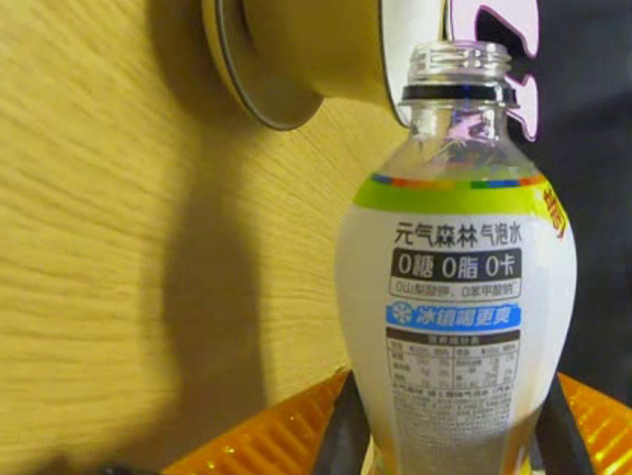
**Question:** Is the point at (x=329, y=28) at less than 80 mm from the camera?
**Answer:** No.

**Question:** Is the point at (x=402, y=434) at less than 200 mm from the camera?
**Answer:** Yes.

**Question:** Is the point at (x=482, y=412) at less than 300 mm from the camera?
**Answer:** Yes.

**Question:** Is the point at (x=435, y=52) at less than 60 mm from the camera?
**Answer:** No.

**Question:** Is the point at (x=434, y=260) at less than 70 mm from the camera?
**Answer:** No.

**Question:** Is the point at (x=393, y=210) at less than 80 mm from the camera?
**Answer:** No.

